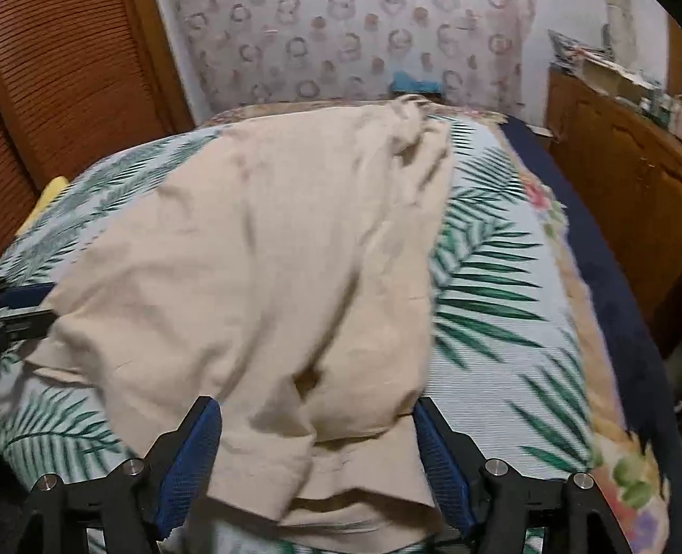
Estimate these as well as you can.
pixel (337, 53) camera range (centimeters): 166
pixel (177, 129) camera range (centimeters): 127
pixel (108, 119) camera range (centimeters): 85
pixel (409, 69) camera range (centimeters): 167
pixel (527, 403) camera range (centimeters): 12
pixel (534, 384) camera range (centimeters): 12
